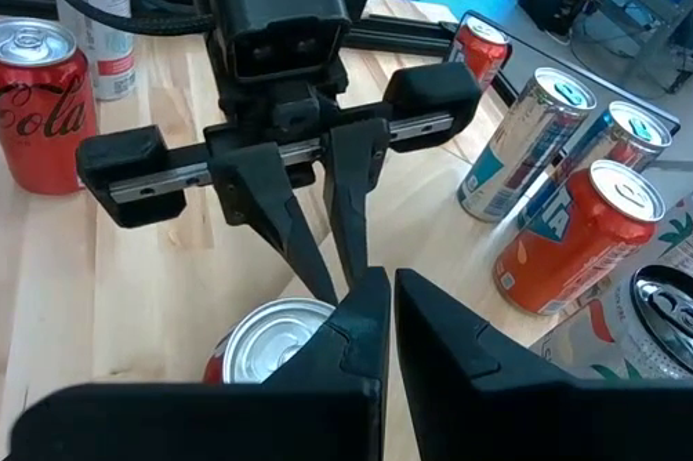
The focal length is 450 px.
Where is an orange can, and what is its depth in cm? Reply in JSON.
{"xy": [591, 227], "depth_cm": 29.1}
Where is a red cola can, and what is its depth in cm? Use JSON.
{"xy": [26, 60], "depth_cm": 28.0}
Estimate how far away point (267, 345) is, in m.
0.16
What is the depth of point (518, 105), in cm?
35.5
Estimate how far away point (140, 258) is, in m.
0.35
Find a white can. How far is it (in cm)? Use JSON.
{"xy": [113, 87], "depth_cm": 43.8}
